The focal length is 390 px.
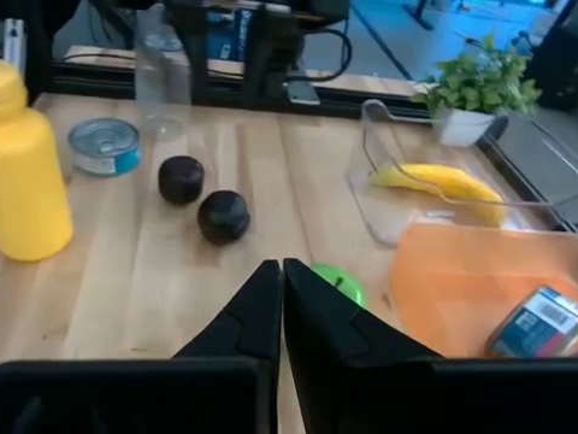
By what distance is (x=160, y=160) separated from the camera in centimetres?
50.7

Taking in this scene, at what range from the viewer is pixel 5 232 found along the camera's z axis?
326 mm

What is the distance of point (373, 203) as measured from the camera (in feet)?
1.748

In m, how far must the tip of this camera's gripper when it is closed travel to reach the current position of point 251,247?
0.325

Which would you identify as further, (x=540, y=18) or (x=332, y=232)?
(x=540, y=18)

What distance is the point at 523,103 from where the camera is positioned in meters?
0.600

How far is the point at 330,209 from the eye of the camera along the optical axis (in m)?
0.508

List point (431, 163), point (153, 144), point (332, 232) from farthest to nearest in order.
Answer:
point (431, 163) → point (153, 144) → point (332, 232)

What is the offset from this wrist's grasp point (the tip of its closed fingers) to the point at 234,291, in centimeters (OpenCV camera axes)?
(-5.5, 5.6, 27.6)

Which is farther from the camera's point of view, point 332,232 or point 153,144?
point 153,144

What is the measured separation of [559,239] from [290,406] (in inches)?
13.78

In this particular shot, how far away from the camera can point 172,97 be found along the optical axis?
0.504 meters

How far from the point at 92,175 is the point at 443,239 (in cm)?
41.1

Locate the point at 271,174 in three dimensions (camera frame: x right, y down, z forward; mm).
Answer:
(-25, -58, 535)

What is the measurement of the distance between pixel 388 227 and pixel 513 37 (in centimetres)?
437.5

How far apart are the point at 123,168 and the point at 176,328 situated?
0.746ft

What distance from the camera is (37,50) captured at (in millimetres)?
523

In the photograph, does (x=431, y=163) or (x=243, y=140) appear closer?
(x=243, y=140)

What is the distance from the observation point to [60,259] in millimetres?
366

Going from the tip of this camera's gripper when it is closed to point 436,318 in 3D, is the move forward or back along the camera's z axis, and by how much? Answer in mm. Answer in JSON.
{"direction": "forward", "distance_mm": 243}

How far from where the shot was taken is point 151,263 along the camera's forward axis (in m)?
0.388

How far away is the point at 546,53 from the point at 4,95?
148.54 inches

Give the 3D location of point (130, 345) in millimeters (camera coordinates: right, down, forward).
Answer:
(-135, 110, 323)

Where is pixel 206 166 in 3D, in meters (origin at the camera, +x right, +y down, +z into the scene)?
(-0.111, -0.067, 0.518)

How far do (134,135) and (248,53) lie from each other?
228 mm

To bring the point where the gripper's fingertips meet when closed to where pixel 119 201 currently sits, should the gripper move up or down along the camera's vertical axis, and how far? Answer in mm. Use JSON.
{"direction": "up", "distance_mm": 35}

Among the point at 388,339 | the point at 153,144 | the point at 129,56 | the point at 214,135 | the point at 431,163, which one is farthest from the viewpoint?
the point at 129,56
